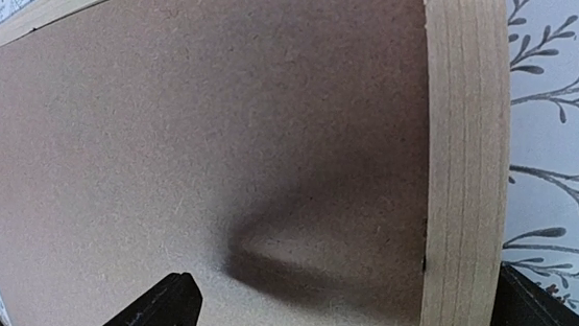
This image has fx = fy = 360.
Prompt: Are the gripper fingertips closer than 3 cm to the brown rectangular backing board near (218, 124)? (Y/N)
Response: N

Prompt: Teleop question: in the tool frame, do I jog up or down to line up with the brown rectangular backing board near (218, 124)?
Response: up

